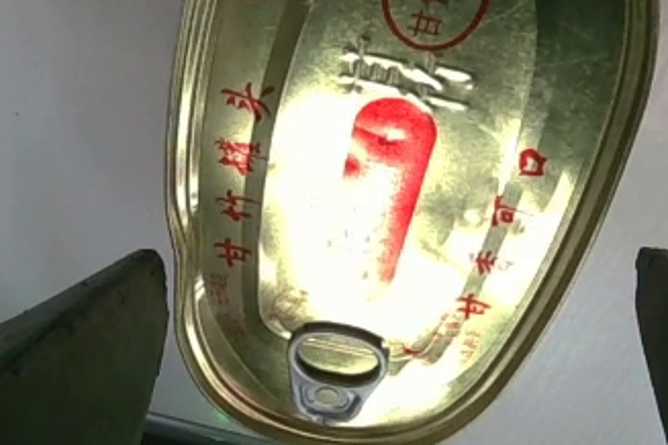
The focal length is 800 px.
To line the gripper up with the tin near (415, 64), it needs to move 0.3 centimetres right.
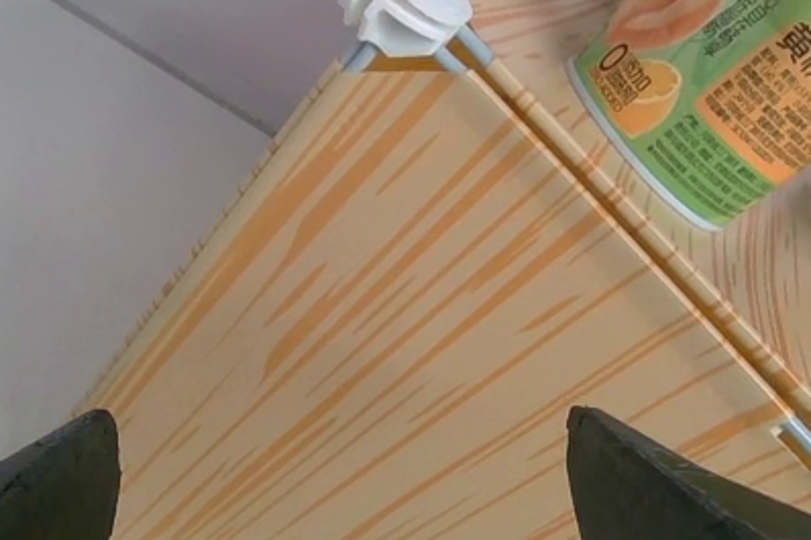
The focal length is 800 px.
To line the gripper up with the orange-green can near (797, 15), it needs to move 11.6 centimetres right.
